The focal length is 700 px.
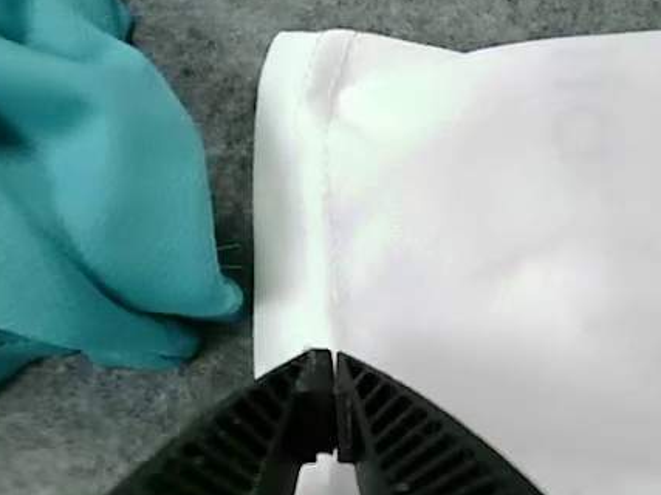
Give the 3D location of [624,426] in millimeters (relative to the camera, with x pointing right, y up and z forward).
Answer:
(61, -37, 143)

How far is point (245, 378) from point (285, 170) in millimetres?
48

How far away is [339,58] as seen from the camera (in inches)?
6.61

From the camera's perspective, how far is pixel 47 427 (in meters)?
0.159

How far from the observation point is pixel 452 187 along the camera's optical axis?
160 mm

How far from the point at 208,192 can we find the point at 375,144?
0.048 meters

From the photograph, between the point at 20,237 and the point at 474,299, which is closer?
the point at 20,237

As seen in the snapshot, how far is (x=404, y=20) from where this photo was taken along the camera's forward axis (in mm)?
172

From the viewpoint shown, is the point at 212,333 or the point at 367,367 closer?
the point at 367,367

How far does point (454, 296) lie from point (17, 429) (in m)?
0.101

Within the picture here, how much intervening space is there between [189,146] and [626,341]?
0.319 ft

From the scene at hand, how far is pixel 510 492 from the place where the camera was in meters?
0.090

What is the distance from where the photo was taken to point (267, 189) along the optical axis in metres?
0.163

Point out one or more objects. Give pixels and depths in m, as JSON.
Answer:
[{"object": "teal shirt", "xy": [8, 169], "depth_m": 0.126}]

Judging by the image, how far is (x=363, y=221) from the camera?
0.160 metres

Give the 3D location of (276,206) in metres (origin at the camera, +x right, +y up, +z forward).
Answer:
(-0.012, 0.009, 0.162)

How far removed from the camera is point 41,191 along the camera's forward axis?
0.124 m
